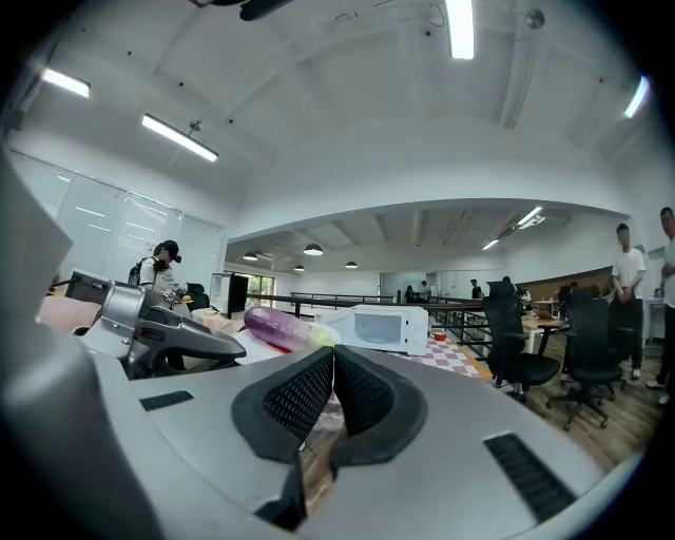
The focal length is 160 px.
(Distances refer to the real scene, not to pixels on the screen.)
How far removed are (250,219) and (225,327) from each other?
234.3cm

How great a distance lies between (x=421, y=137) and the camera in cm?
174.6

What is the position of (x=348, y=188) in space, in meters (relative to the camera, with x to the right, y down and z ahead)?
(0.159, -1.105, 2.100)

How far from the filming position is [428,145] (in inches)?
66.85

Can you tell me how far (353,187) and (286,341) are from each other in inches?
88.56

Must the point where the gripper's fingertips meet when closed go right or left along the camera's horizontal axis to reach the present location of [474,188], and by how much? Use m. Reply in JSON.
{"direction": "right", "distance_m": 1.610}

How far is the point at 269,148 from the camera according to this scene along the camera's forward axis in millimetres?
2567

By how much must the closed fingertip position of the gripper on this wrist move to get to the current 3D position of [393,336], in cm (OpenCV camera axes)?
(33.9, 35.9, 75.5)

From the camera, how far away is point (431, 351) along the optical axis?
0.79 meters

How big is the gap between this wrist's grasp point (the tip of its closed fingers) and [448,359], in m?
0.92

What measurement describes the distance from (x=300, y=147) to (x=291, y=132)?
0.39m

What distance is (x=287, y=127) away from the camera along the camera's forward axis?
7.055 ft

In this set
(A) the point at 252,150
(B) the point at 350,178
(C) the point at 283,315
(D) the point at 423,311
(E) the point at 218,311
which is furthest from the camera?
(A) the point at 252,150

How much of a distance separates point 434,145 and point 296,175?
2.24 m

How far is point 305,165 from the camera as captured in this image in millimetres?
2528

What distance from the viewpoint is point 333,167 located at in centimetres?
227.0

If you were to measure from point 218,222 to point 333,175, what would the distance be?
8.543 feet

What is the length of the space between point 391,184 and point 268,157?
2.64 metres

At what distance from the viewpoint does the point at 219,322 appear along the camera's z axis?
1.33m

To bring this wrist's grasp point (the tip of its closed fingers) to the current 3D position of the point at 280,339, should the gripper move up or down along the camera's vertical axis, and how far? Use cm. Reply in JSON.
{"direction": "down", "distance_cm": 4.0}

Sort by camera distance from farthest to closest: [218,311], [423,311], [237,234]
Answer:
1. [237,234]
2. [218,311]
3. [423,311]

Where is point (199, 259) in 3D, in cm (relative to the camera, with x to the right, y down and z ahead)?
(-273.1, -13.7, 259.2)

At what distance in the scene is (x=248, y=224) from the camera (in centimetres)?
295.4

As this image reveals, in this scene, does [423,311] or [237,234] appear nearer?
[423,311]

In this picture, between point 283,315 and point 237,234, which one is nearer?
point 283,315

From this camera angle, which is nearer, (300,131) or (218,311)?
(218,311)

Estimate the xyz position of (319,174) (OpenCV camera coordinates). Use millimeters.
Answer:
(-295, -1502, 2369)
